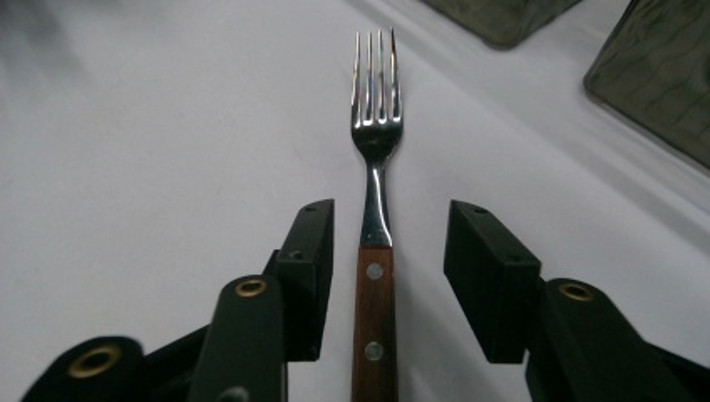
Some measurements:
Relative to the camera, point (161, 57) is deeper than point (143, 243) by 2.3 inches.
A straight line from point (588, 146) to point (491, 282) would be 4.5 inches long.
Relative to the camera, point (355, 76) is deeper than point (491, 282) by 4.4 inches.
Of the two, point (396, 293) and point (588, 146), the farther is point (588, 146).
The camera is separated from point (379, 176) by 6.1 inches.
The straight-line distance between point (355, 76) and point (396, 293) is 4.4 inches.
